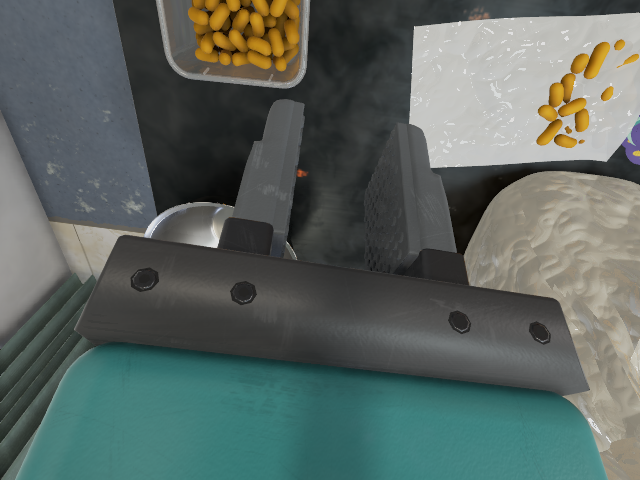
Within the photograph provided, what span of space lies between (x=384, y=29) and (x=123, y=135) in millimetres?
687

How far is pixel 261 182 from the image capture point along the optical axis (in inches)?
3.43

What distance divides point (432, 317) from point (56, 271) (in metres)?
1.239

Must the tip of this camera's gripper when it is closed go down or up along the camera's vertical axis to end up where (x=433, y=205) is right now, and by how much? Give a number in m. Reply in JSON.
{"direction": "down", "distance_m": 0.023}

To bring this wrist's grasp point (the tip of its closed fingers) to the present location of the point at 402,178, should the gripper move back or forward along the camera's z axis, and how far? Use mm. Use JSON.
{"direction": "back", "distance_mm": 28}

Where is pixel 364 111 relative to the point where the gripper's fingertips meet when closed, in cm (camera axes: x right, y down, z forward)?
(4.5, -11.7, 26.6)

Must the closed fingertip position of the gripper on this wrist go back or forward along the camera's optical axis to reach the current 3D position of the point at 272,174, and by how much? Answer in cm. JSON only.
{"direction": "back", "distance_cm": 3.8}

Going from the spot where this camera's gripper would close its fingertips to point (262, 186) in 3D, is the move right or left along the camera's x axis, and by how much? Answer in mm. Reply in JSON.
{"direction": "left", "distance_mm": 22}

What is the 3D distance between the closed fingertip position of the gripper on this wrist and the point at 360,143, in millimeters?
304

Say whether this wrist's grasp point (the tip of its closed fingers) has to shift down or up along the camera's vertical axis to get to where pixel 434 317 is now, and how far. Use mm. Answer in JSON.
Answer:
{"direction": "down", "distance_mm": 48}

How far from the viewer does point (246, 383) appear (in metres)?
0.055

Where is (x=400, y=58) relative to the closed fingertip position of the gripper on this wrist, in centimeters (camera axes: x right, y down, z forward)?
(7.8, -16.0, 23.1)

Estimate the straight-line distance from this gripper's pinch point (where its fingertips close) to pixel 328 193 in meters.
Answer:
0.333

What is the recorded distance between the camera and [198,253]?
0.066 metres

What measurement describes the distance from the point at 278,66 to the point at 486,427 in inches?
13.87

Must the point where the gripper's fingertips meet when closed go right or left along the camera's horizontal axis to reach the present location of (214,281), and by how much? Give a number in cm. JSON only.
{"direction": "left", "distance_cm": 2.7}

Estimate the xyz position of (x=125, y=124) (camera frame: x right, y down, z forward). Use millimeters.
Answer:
(-443, -263, 774)

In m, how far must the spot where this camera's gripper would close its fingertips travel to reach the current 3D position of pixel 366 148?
0.307

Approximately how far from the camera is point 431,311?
2.70 inches

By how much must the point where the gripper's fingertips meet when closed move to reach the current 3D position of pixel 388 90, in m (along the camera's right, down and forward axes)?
(0.069, -0.134, 0.251)
